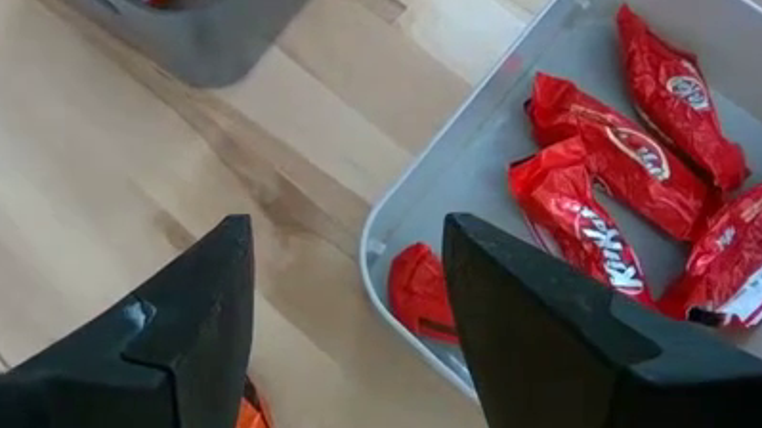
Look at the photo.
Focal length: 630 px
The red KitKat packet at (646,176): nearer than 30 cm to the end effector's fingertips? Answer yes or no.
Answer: Yes.
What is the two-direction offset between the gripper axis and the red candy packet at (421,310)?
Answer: Roughly 3.2 cm to the right and 8.5 cm down.
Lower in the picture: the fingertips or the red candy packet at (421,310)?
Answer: In the picture, the red candy packet at (421,310) appears lower than the fingertips.
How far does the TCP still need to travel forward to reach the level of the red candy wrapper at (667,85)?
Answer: Looks like 15.4 cm.
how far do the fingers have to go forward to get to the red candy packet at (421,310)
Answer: 9.9 cm forward.
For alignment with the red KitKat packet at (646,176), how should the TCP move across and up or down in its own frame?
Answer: The alignment correction needed for the red KitKat packet at (646,176) in the gripper's own frame is 12.5 cm to the right and 4.5 cm down.
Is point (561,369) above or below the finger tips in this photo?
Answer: Point (561,369) appears below the finger tips in the photo.
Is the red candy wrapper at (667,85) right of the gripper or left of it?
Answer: Right, judging by the image.
